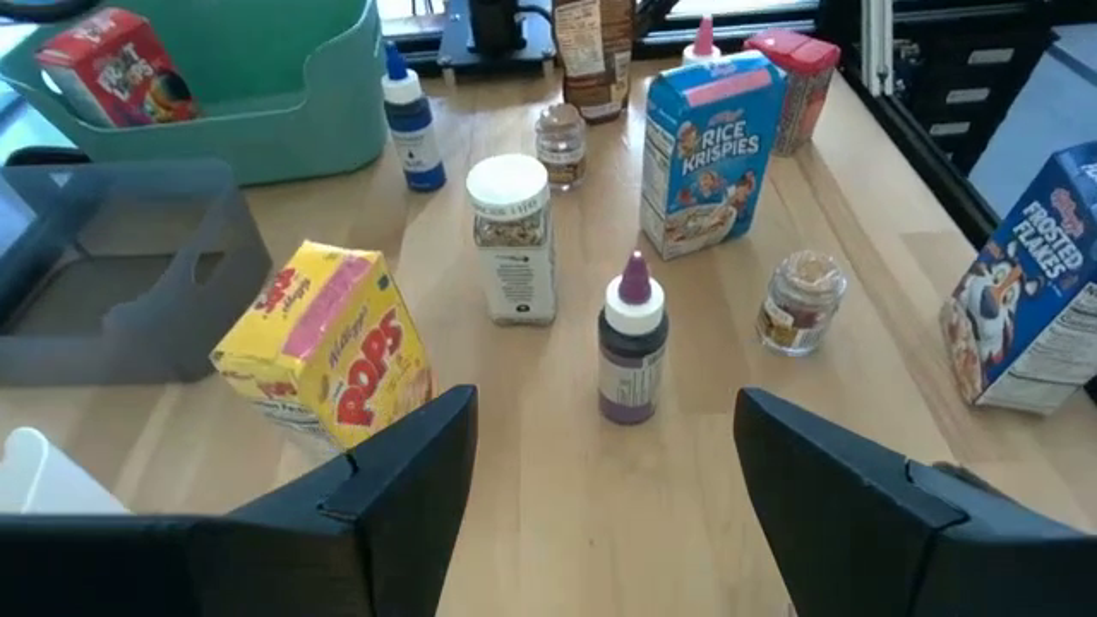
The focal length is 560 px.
In this image, the depth of the purple bottle is roughly eleven inches.
Comparing the yellow box near (x=324, y=350) and the red box near (x=110, y=69), the smaller distance from the camera belongs to the yellow box.
The direct distance between the purple bottle near (x=631, y=343) and the red box near (x=110, y=69) works out to eighteen inches.
